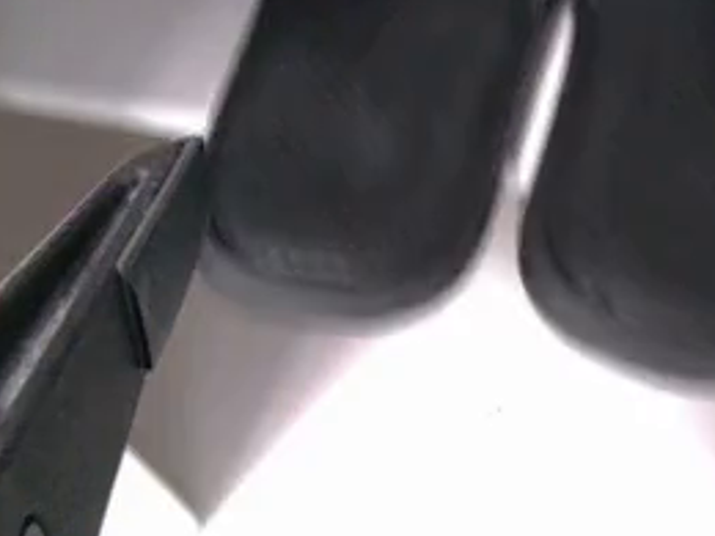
Range to the spot at pixel (290,265) (metres)? Digits only. 0.194
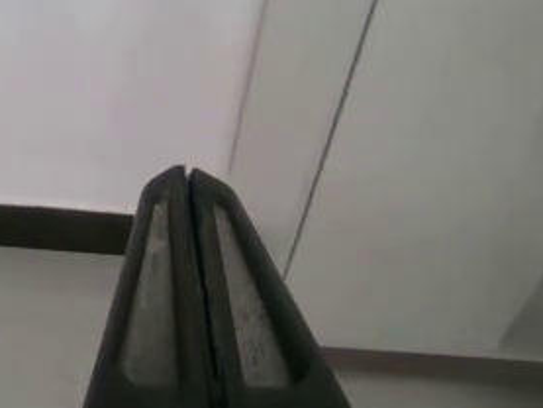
Range to the spot at pixel (463,275) (metres)? Digits only. 0.574
